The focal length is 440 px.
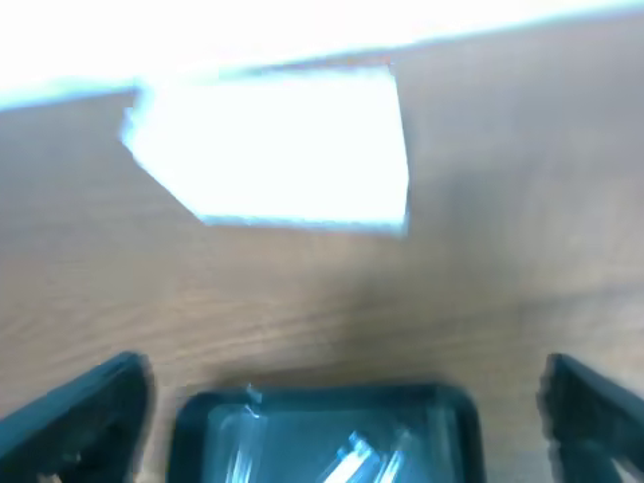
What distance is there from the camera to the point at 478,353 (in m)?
0.289

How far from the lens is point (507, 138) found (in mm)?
356

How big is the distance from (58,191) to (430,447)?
436 millimetres

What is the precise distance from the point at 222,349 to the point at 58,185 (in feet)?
0.915

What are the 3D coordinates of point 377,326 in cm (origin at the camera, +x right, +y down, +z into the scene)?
(4.1, 6.2, 31.5)

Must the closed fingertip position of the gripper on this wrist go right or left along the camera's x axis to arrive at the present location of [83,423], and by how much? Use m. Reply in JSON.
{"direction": "left", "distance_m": 0.048}

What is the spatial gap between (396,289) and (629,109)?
238 mm

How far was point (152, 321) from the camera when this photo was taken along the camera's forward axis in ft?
1.212

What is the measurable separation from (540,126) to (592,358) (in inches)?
7.47

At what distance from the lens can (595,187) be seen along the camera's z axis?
0.318 m

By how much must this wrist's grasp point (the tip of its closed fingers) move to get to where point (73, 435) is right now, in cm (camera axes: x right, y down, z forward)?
(-4.8, 0.2, -2.2)

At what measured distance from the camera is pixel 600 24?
38.1 cm

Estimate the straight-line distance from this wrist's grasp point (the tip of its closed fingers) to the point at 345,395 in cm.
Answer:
21.2

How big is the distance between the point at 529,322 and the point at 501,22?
286 millimetres

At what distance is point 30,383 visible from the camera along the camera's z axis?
1.230 feet

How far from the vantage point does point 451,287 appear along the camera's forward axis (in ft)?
1.030

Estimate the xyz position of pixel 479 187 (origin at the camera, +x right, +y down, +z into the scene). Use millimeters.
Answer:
(126, -43, 344)

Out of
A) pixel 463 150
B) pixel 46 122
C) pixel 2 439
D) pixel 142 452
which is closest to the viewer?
pixel 2 439

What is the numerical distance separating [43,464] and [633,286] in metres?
0.329

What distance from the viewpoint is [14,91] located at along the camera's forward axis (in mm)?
528

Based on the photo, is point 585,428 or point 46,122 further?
point 46,122

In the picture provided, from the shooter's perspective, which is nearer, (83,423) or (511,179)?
(83,423)

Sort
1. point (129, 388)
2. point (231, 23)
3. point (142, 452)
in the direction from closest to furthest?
point (129, 388) < point (142, 452) < point (231, 23)

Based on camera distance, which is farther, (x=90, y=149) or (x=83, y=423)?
(x=90, y=149)

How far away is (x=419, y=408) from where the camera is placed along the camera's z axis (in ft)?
0.920

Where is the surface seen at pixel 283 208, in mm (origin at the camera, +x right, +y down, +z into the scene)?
(-31, -27, 367)

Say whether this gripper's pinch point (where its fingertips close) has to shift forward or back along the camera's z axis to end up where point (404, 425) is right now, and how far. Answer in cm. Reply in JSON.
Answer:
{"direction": "forward", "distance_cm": 17.9}
